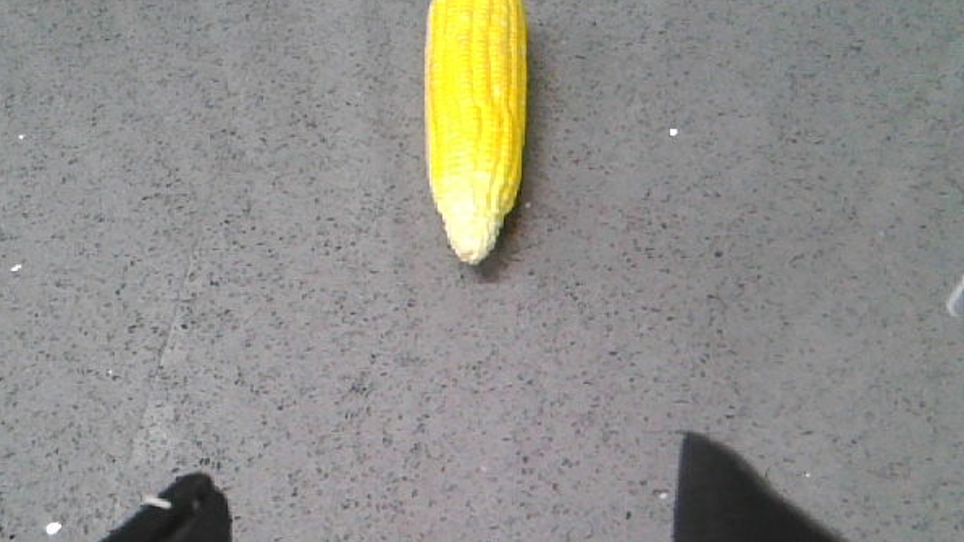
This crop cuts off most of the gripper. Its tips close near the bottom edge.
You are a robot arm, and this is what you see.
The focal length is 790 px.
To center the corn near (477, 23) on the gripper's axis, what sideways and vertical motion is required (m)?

0.011 metres to the right; 0.064 metres up

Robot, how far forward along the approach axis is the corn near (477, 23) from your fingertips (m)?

0.310 metres

